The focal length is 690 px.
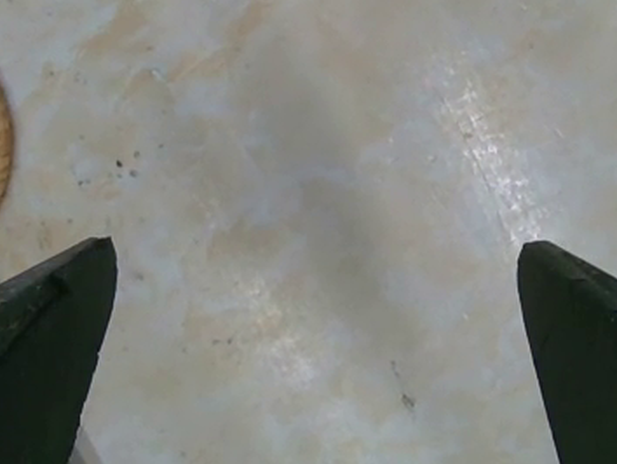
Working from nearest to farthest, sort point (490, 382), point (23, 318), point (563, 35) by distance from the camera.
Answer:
point (23, 318) < point (563, 35) < point (490, 382)

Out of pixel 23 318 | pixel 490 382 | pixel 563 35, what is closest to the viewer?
pixel 23 318

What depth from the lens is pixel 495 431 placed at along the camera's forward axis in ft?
0.912

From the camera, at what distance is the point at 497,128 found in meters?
0.261

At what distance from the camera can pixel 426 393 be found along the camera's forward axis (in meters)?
0.277

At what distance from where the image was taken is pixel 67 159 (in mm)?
269

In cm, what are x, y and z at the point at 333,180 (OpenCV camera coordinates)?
(1.0, -2.0, 26.6)

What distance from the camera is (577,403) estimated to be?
11.8 centimetres

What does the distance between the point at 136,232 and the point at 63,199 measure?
0.103ft

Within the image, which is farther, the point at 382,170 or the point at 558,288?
the point at 382,170

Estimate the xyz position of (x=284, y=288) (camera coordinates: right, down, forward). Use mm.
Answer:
(-9, 22, 273)

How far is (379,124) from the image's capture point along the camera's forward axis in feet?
0.861

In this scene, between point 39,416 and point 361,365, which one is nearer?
point 39,416

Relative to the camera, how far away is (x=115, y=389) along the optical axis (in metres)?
0.281

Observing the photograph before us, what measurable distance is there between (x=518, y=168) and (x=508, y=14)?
0.060 metres

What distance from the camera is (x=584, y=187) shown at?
26.3cm

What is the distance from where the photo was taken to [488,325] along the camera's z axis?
0.272 metres

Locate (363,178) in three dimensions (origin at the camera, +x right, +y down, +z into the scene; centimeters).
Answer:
(2.2, -2.1, 26.6)

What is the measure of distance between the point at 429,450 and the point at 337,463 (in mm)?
37

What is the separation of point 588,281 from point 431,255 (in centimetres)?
15.3

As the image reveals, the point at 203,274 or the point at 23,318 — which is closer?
the point at 23,318

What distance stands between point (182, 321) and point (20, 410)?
16.7cm

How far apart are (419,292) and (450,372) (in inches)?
1.37
